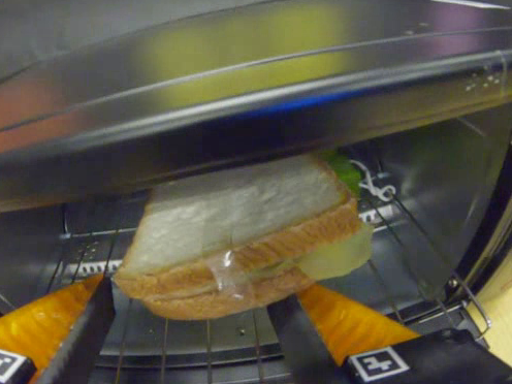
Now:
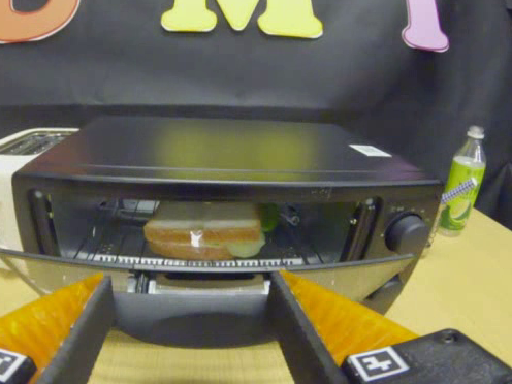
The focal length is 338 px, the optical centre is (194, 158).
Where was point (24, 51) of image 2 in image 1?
out of view
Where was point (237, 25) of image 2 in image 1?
out of view
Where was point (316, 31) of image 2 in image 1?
out of view
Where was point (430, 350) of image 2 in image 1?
on the gripper
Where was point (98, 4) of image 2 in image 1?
out of view
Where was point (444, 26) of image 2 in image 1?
out of view
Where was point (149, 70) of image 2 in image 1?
out of view
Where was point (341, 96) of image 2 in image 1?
out of view
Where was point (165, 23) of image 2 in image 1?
out of view
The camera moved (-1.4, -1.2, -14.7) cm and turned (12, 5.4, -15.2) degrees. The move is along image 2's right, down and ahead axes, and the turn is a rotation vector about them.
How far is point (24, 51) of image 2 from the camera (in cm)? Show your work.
Match in image 1: out of view, so can't triangulate
Depth: about 61.5 cm
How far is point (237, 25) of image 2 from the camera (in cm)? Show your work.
Match in image 1: out of view, so can't triangulate
Depth: about 63.2 cm
